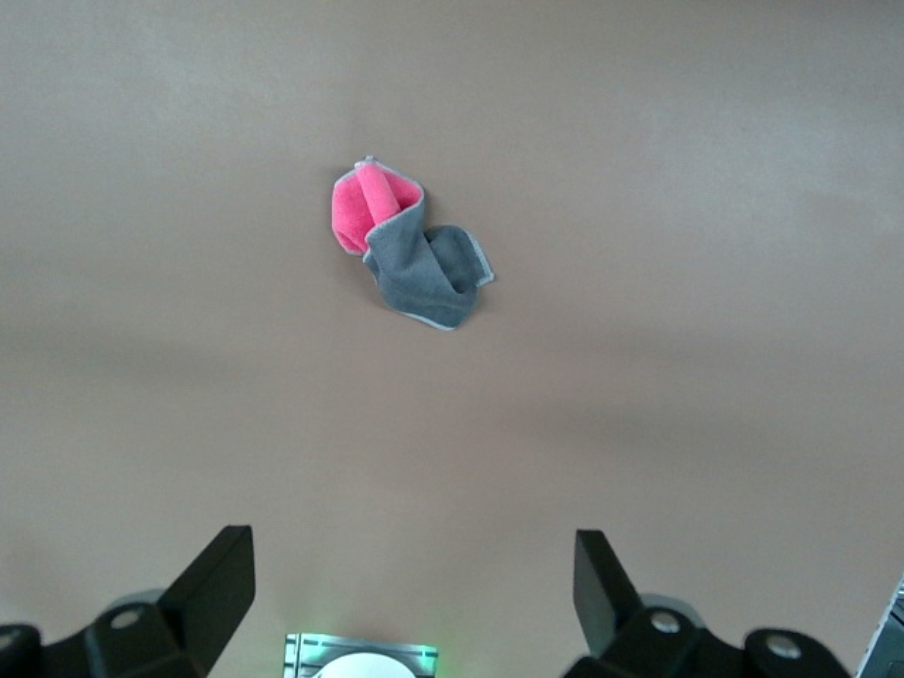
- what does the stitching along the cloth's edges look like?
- The edges have a pale, light blue-grey stitched border.
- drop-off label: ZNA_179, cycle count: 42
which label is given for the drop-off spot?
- The drop-off label is ZNA_179.
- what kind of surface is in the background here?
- A plain, smooth beige-grey surface
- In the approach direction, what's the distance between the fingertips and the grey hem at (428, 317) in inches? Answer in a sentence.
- Depth-wise, along the approach, the grey hem at (428, 317) lies in front of the fingers by 16.6 inches.
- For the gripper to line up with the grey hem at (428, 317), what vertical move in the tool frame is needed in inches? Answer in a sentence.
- In the eye-in-hand camera, the up/down gap between the gripper's aim and the grey hem at (428, 317) is 1.4 inches up.
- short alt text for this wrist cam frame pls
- Crumpled two-tone cloth in front of an open gripper
